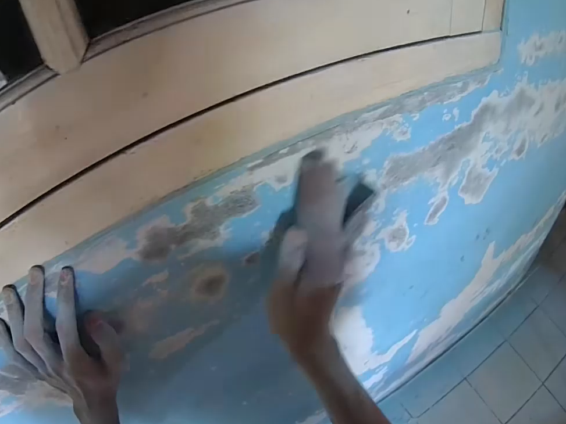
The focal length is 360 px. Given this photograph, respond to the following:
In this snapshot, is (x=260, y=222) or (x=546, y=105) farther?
(x=546, y=105)

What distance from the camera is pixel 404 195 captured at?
0.397 metres

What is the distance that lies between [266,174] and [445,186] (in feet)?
0.915

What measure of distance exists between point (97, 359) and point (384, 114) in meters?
0.327

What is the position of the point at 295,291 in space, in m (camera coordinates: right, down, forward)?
(0.011, 0.067, 0.298)

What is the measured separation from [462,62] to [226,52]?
25.0cm

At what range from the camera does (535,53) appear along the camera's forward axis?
0.364 metres

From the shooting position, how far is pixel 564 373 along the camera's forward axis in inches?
47.06

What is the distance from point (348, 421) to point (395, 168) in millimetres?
269

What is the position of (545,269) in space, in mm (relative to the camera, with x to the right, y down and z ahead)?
(1467, 287, 1587)

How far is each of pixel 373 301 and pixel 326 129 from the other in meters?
0.358

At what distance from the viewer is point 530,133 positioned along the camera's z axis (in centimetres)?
50.4

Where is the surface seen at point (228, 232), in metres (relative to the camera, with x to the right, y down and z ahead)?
(-0.044, 0.016, 0.289)

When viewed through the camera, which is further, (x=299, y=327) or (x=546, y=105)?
(x=546, y=105)

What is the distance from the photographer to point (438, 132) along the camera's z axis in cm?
35.6

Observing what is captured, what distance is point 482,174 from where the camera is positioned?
482mm

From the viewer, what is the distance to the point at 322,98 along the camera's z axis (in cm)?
25.8

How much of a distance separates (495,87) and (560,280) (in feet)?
5.993

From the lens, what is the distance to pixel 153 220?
0.246 metres

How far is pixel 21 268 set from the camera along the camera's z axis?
20.1cm
